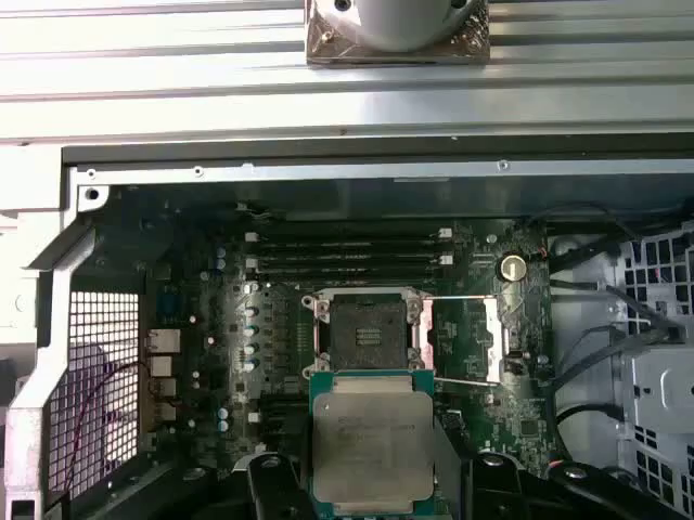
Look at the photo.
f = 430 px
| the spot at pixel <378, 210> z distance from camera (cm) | 31.9 |
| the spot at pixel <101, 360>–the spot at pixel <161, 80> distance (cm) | 25.4 |
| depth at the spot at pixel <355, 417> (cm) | 15.3 |
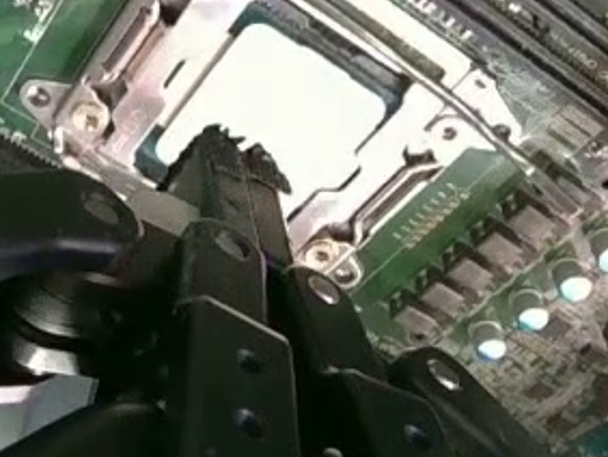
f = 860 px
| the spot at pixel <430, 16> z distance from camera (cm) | 19.0 |
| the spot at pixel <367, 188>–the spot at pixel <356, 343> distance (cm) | 9.8 |
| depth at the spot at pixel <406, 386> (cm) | 11.8 |
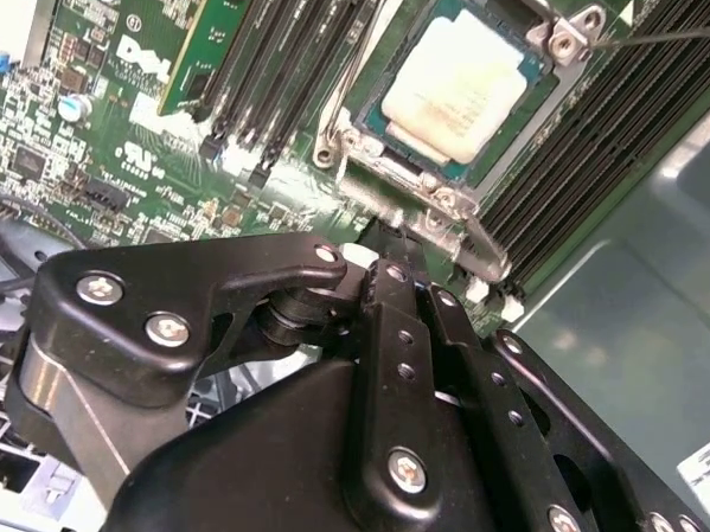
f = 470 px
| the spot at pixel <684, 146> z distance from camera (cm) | 18.8 |
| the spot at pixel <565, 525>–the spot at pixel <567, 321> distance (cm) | 15.0 |
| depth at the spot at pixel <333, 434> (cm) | 7.0 |
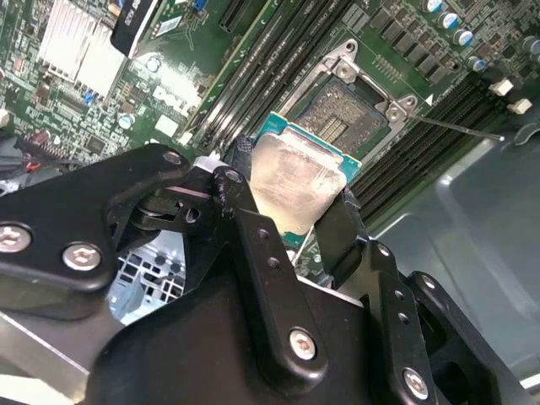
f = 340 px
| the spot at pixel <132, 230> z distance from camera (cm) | 9.7 |
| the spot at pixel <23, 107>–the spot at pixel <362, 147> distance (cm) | 24.0 |
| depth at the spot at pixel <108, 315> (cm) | 6.2 |
